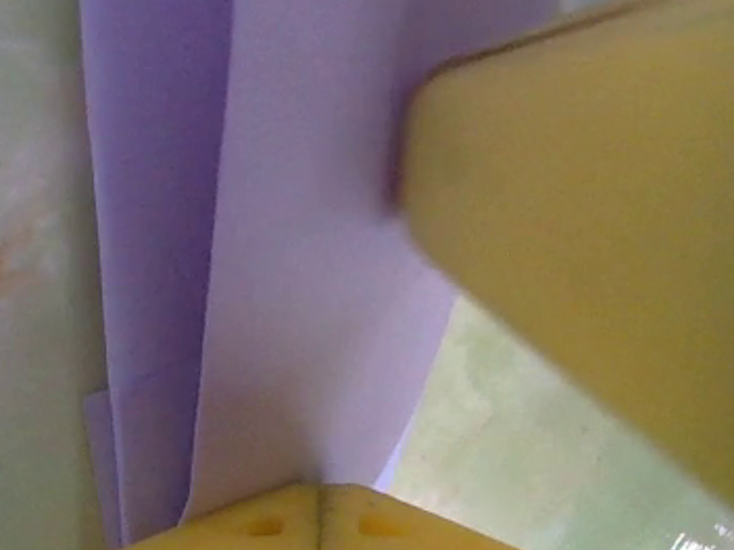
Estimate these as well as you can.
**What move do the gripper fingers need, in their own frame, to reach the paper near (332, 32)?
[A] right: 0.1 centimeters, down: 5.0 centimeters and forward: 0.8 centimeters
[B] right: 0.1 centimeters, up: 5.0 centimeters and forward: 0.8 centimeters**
B

